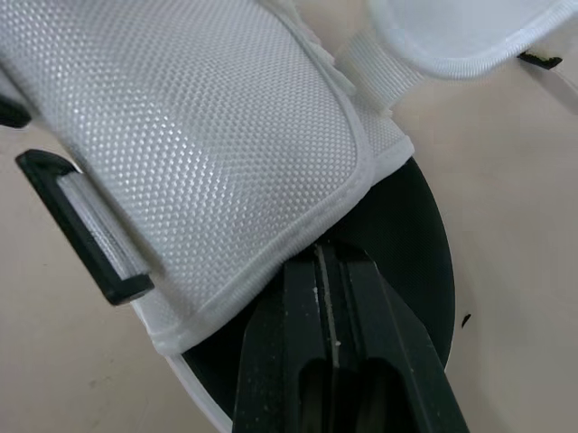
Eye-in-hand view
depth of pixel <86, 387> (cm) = 9.8
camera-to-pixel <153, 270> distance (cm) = 7.6
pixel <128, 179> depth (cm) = 7.4
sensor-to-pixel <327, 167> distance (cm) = 8.7
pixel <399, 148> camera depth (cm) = 11.3
